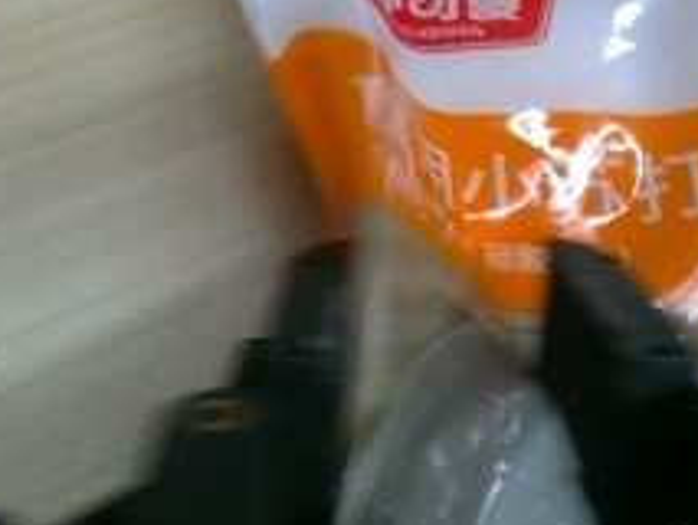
Prompt: What's the distance to the point at (x=434, y=382) from the camera position? Round it. Answer in a sentence.
Response: The z-distance from the camera to the point at (x=434, y=382) is 10 cm.

Prompt: Calculate the distance from the point at (x=47, y=296) to the point at (x=349, y=277). Round it. Answer in a sentence.
Response: Measured point to point, the point at (x=47, y=296) and the point at (x=349, y=277) are 5 cm apart.

Prompt: Looking at this photo, what's the depth of the point at (x=211, y=336)? Round it. Answer in a sentence.
Response: The distance from the camera to the point at (x=211, y=336) is 11 cm.

Prompt: From the camera, how far is the point at (x=473, y=342)? Round it. Answer in a sentence.
Response: The range from the camera to the point at (x=473, y=342) is 10 cm.

Prompt: How far is the point at (x=539, y=106) from where the picture was taken? Round it. Answer in a sentence.
Response: Looking through the camera, the point at (x=539, y=106) is about 11 cm away.

Prompt: What is the direct line distance between the point at (x=539, y=106) and the point at (x=290, y=50)? Round it. Answer in a sentence.
Response: The distance of the point at (x=539, y=106) from the point at (x=290, y=50) is about 4 cm.

Prompt: Check whether the distance from the camera to the point at (x=349, y=277) is below 5 cm. (yes/no)
Response: No.

